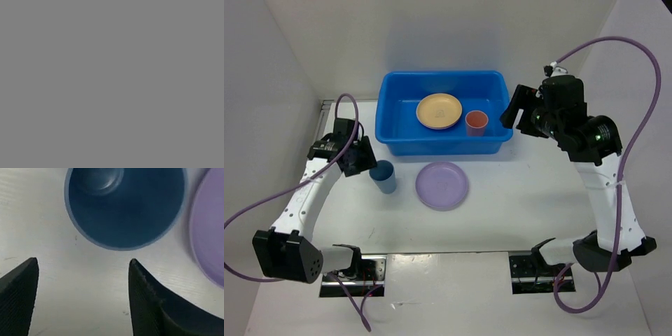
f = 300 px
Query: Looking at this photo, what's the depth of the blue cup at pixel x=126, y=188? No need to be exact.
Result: 13 inches.
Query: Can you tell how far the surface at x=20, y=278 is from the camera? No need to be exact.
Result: 5 inches.
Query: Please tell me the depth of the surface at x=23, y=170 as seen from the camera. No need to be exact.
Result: 12 inches.
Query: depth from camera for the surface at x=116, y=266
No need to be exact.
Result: 14 inches.
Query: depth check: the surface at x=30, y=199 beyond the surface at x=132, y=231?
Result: Yes.
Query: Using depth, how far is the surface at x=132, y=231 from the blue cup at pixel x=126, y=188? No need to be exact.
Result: 4 inches.
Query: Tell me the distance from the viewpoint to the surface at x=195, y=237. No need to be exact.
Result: 14 inches.
